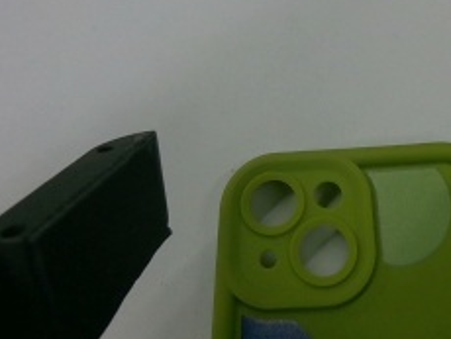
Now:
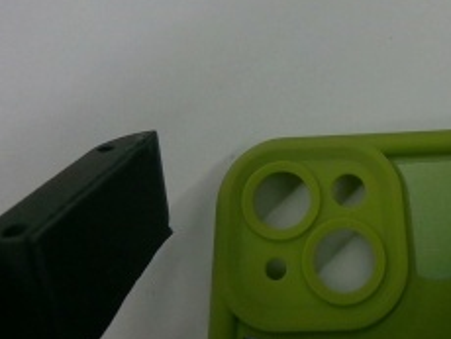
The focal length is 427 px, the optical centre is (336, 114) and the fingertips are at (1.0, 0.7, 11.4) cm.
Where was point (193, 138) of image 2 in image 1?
[200, 154]
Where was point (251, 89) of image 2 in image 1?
[250, 112]
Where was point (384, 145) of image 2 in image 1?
[358, 157]
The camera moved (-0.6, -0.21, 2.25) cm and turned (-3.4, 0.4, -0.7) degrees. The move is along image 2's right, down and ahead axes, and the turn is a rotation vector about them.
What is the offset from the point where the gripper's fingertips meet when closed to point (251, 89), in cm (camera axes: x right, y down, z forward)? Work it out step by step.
Match in image 1: (250, 112)
Lens distortion: small
Corrected for the turn = (250, 112) rotated by (3.4, -0.4, 0.7) degrees = (247, 86)
Parallax in x = 247 - 251 = -4 px, too small to triangulate
Depth ~ 12.5 cm
Right of the camera = (x - centre x) * depth / focal length = (251 - 336) * 12.5 / 427 = -2.5 cm
Down from the camera = (y - centre y) * depth / focal length = (89 - 114) * 12.5 / 427 = -0.7 cm
From the fingertips = (right, down, depth) - fingertips = (-2.5, -0.7, 12.5) - (1.0, 0.7, 11.4) = (-3.5, -1.4, 1.1) cm
Between the fingers? no
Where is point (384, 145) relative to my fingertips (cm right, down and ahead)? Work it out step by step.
Match in image 1: (358, 157)
Lens distortion: small
Corrected for the turn = (358, 157) rotated by (3.4, -0.4, 0.7) degrees = (355, 132)
Parallax in x = 355 - 384 = -29 px
Pixels from centre = 355 - 336 = 19 px
Depth = (focal length * move right - pixels from centre * move ahead) / parallax = (427 * (-0.6) - 19 * 2.25) / (-29) = (-256.2 - 42.75) / (-29) = -298.95 / (-29) = 10.3 cm
Right of the camera = (x - centre x) * depth / focal length = (384 - 336) * 10.3 / 427 = 1.2 cm
Down from the camera = (y - centre y) * depth / focal length = (145 - 114) * 10.3 / 427 = 0.7 cm
From the fingertips = (right, down, depth) - fingertips = (1.2, 0.7, 10.3) - (1.0, 0.7, 11.4) = (0.2, 0.0, -1.1) cm
Between the fingers? yes
